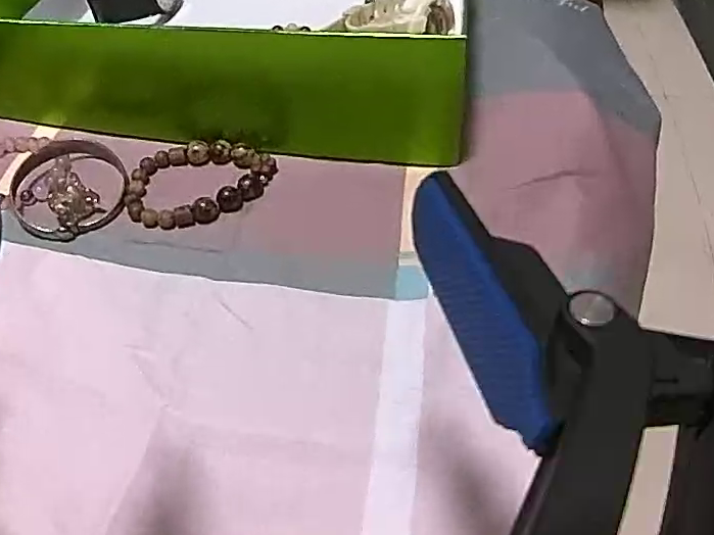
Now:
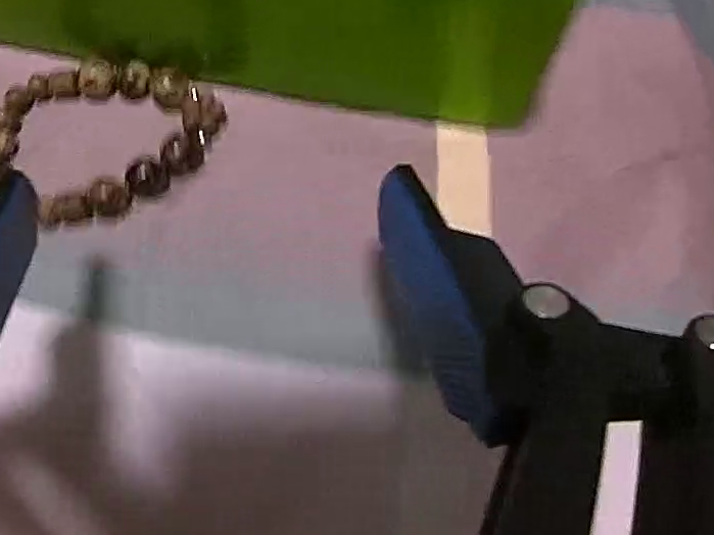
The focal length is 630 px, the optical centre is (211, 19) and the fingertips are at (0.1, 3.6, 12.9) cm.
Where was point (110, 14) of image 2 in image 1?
[205, 117]
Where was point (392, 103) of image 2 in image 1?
[381, 157]
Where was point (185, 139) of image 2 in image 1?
[252, 178]
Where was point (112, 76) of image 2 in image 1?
[208, 148]
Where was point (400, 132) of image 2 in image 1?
[386, 172]
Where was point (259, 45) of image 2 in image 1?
[299, 129]
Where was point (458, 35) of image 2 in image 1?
[419, 114]
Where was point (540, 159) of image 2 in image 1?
[463, 178]
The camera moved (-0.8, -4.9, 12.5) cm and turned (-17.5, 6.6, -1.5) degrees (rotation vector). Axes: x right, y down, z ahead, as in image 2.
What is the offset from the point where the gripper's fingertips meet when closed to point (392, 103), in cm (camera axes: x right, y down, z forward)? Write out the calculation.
Match in image 1: (381, 157)
Lens distortion: small
Without the rotation = (381, 157) rotated by (17.5, -6.6, 1.5) degrees = (301, -36)
Shift in y = -36 - 103 = -139 px
Pixels from centre = -36 - 19 = -55 px
Depth = (focal length × move down - pixels from centre × move ahead) / shift = (630 × (-4.9) - (-55) × 12.5) / (-139) = (-3087 - (-687.5)) / (-139) = -2399.5 / (-139) = 17.3 cm
Right of the camera ≈ 5.2 cm
Down from the camera ≈ 2.4 cm
Offset = (right, down, depth) - fingertips = (5.2, 2.4, 17.3) - (0.1, 3.6, 12.9) = (5.1, -1.2, 4.4) cm
Between the fingers? no
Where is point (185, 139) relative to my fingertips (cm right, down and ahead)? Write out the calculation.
Match in image 1: (252, 178)
Lens distortion: small
Without the rotation = (252, 178) rotated by (17.5, -6.6, 1.5) degrees = (177, -18)
Shift in y = -18 - 139 = -157 px
Pixels from centre = -18 - 19 = -37 px
Depth = (focal length × move down - pixels from centre × move ahead) / shift = (630 × (-4.9) - (-37) × 12.5) / (-157) = (-3087 - (-462.5)) / (-157) = -2624.5 / (-157) = 16.7 cm
Right of the camera = (x - centre x) × depth / focal length = (185 - 211) × 16.7 / 630 = -0.7 cm
Down from the camera = (y - centre y) × depth / focal length = (139 - 19) × 16.7 / 630 = 3.2 cm
Offset = (right, down, depth) - fingertips = (-0.7, 3.2, 16.7) - (0.1, 3.6, 12.9) = (-0.8, -0.4, 3.8) cm
Between the fingers? no
